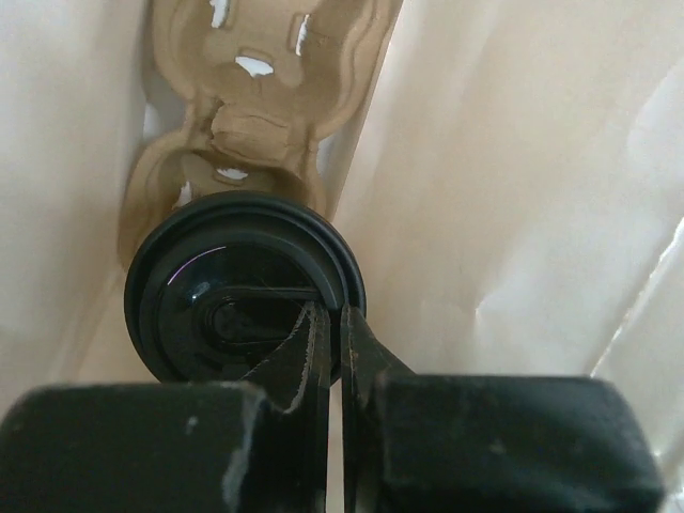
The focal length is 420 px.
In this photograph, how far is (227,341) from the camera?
0.485ft

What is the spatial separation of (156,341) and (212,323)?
0.067 ft

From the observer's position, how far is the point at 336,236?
0.149 m

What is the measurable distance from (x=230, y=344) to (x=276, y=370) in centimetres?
7.0

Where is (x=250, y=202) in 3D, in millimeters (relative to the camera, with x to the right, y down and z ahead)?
(-31, -19, 142)

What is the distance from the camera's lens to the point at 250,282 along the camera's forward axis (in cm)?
14.4

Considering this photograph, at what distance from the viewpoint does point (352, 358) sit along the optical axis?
0.092m

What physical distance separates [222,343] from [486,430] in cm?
12.9

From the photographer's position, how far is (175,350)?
146 millimetres

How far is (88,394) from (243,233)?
0.107m

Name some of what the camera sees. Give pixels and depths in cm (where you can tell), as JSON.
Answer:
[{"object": "round black plastic lid", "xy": [241, 289], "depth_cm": 14.3}, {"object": "moulded brown pulp carrier", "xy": [257, 107]}]

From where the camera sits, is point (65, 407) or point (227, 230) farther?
point (227, 230)

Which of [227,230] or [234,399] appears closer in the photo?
[234,399]

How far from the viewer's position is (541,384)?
0.112 feet

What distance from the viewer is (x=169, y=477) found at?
2.9 cm

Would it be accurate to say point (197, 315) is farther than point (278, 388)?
Yes

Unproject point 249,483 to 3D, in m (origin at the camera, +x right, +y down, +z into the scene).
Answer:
(-0.008, 0.019, 0.034)

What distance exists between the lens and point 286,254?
5.51 inches
